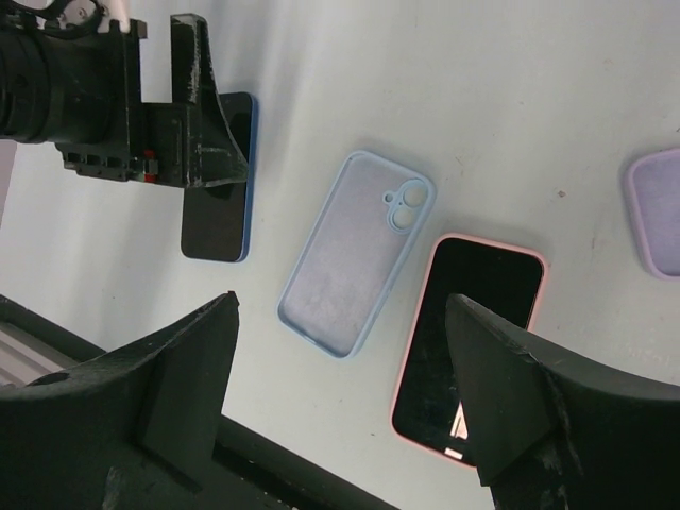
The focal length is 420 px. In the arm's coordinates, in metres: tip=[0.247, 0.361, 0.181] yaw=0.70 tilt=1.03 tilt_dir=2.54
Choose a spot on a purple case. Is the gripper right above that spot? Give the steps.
Purple case: at (652, 177)
Spot straight below the gripper: (435, 298)
Offset right in the picture ≈ 0.132 m
Offset up in the picture ≈ 0.072 m
Picture right, in the arm's axes = (cos(yaw), sin(yaw)) = (cos(0.70), sin(0.70)) = (0.765, 0.644)
Picture up, in the arm's axes = (-sin(yaw), cos(yaw)) = (-0.644, 0.765)
Move = offset right * picture right + offset up * picture up = 0.132 * (0.765, 0.644) + 0.072 * (-0.644, 0.765) = (0.055, 0.140) m
New position = tip + move = (0.247, 0.361) + (0.055, 0.140) = (0.302, 0.501) m
Length of the move = sqrt(0.055^2 + 0.140^2) = 0.150 m
Lined up (within 0.02 m)? 0.150 >= 0.02, so no
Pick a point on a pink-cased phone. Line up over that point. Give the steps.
Pink-cased phone: at (534, 282)
Spot straight below the gripper: (435, 298)
Offset right in the picture ≈ 0.064 m
Offset up in the picture ≈ 0.010 m
Picture right, in the arm's axes = (cos(yaw), sin(yaw)) = (cos(0.70), sin(0.70)) = (0.765, 0.644)
Picture up, in the arm's axes = (-sin(yaw), cos(yaw)) = (-0.644, 0.765)
Move = offset right * picture right + offset up * picture up = 0.064 * (0.765, 0.644) + 0.010 * (-0.644, 0.765) = (0.043, 0.049) m
New position = tip + move = (0.247, 0.361) + (0.043, 0.049) = (0.290, 0.410) m
Length of the move = sqrt(0.043^2 + 0.049^2) = 0.065 m
Lined up already (within 0.02 m)? 0.065 >= 0.02, so no
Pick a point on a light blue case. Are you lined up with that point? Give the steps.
Light blue case: at (378, 202)
Spot straight below the gripper: (435, 298)
Offset right in the picture ≈ -0.042 m
Offset up in the picture ≈ 0.073 m
Picture right, in the arm's axes = (cos(yaw), sin(yaw)) = (cos(0.70), sin(0.70)) = (0.765, 0.644)
Picture up, in the arm's axes = (-sin(yaw), cos(yaw)) = (-0.644, 0.765)
Move = offset right * picture right + offset up * picture up = -0.042 * (0.765, 0.644) + 0.073 * (-0.644, 0.765) = (-0.079, 0.029) m
New position = tip + move = (0.247, 0.361) + (-0.079, 0.029) = (0.168, 0.390) m
Length of the move = sqrt((-0.079)^2 + 0.029^2) = 0.084 m
Lined up (within 0.02 m)? 0.084 >= 0.02, so no
